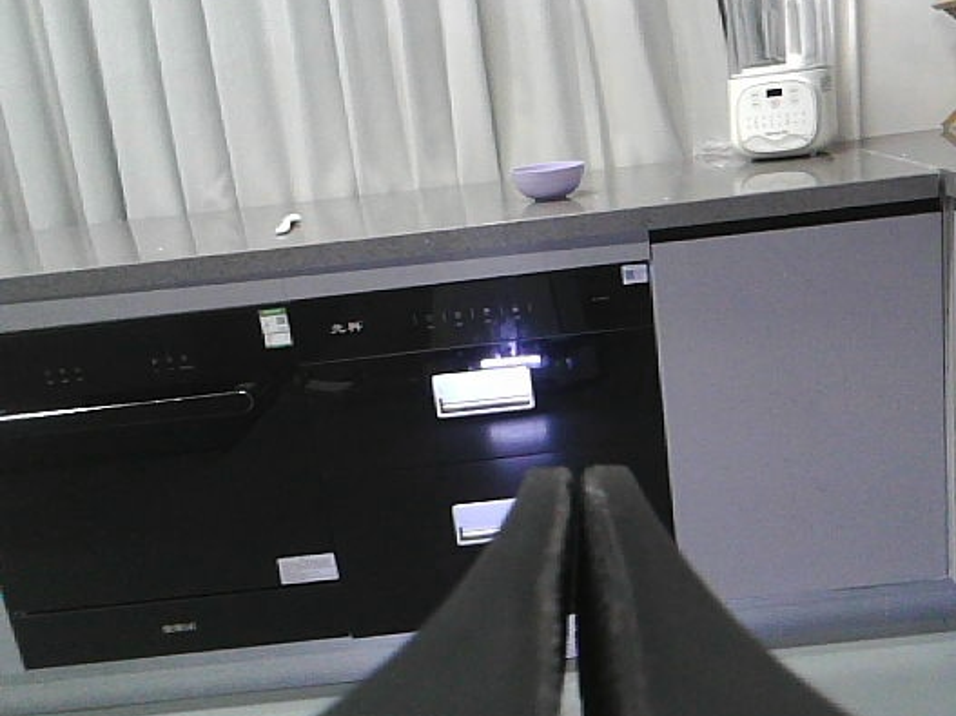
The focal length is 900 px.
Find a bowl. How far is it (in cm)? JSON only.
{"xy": [546, 182], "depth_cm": 161.2}
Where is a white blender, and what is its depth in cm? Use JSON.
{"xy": [784, 111], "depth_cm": 173.3}
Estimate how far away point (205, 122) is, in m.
2.016
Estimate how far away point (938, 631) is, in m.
1.622
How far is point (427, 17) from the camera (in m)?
1.967
